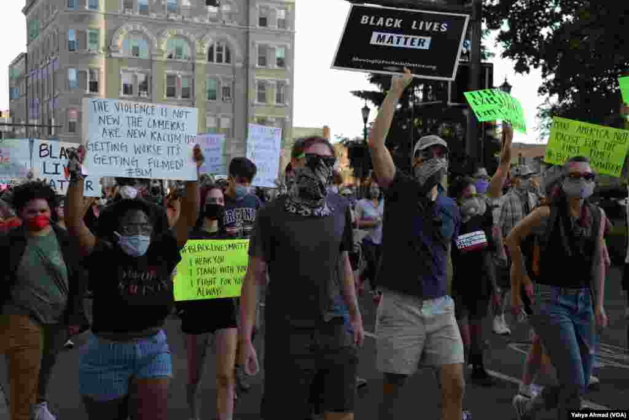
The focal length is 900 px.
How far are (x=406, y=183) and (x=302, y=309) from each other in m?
1.22

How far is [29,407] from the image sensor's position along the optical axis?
219 inches

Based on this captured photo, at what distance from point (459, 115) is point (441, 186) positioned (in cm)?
4648

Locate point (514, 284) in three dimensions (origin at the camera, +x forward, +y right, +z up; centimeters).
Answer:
(633, 141, -52)

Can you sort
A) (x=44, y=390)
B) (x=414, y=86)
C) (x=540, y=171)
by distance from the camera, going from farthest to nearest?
(x=414, y=86) > (x=540, y=171) > (x=44, y=390)

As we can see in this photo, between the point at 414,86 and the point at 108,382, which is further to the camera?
the point at 414,86

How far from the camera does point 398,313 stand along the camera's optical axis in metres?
5.28

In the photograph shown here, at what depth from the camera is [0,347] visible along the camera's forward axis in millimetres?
5754

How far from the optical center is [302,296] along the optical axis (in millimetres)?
4543

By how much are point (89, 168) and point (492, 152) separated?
47.0 metres

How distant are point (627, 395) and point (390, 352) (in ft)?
10.5

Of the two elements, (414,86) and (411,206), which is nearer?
(411,206)

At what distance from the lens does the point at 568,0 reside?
25391 mm

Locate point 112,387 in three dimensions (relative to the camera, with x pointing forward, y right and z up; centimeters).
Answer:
(453, -102, -89)

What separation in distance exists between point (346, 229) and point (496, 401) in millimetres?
3180

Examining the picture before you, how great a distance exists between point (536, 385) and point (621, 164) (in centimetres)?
318

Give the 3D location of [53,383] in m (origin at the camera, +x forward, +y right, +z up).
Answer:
(8.31, -2.41, -1.60)

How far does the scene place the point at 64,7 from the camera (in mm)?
77500

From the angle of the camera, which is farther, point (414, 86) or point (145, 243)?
point (414, 86)

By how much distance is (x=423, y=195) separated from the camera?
534cm

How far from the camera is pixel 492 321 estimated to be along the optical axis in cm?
1151

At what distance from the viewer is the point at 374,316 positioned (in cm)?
1270

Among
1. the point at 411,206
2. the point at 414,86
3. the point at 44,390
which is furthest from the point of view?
the point at 414,86
